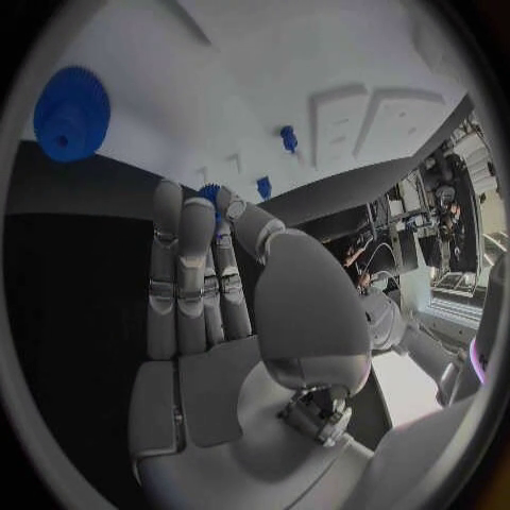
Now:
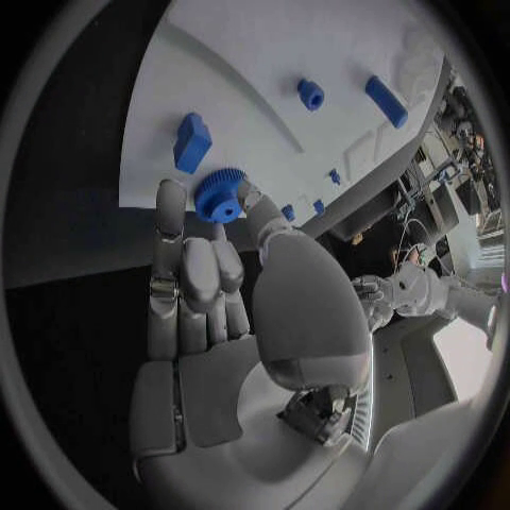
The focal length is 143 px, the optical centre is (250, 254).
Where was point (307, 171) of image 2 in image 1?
[233, 102]
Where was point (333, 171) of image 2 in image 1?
[287, 128]
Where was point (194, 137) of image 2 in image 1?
moved
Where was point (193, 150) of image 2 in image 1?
moved
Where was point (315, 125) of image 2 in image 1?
out of view
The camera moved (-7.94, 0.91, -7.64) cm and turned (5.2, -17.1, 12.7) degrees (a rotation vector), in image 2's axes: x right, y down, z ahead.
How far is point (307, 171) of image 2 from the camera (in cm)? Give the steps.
Same point in image 1: (233, 102)
Lens distortion: too large to triangulate
Depth ≈ 16.8 cm
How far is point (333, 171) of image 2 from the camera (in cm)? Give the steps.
Same point in image 1: (287, 128)
Lens distortion: too large to triangulate
Depth ≈ 18.4 cm
